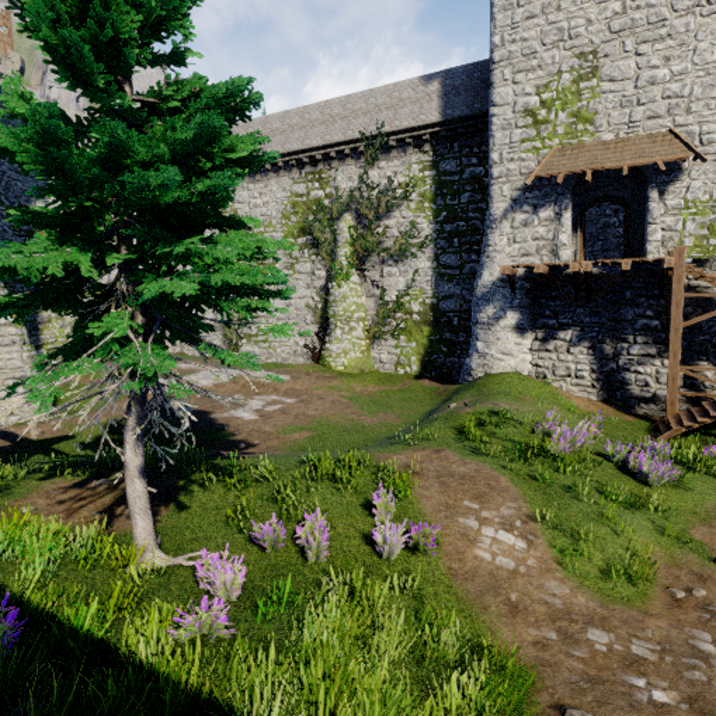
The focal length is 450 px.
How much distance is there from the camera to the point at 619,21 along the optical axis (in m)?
16.8

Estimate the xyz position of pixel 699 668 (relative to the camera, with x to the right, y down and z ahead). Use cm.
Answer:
(443, 401, 569)

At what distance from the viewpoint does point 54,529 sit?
723 cm

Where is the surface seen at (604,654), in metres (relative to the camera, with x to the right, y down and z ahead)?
(3.33, 3.99, 5.99)

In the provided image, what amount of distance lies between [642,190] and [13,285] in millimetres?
32297

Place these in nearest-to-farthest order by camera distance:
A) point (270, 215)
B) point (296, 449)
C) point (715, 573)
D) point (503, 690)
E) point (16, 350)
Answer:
point (503, 690) < point (715, 573) < point (296, 449) < point (16, 350) < point (270, 215)

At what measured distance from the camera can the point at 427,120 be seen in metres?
23.6

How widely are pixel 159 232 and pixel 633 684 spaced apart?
8557mm

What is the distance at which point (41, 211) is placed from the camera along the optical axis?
782 centimetres

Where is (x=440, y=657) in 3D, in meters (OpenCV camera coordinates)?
(1.06, 3.82, 5.79)

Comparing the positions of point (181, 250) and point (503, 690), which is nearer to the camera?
point (503, 690)

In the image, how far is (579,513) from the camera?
910 cm

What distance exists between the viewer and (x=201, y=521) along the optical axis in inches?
366

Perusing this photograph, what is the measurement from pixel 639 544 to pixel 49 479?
12.5 meters

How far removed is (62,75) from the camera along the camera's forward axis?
6.00 m

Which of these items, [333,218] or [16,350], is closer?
[16,350]

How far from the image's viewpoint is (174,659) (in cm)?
469

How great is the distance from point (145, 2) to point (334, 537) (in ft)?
29.9

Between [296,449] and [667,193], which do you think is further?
[667,193]

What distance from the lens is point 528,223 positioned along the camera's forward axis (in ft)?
63.6

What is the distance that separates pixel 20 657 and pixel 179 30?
8562 millimetres

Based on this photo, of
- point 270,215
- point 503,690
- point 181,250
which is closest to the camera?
point 503,690

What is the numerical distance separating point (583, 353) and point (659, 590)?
13.0 meters
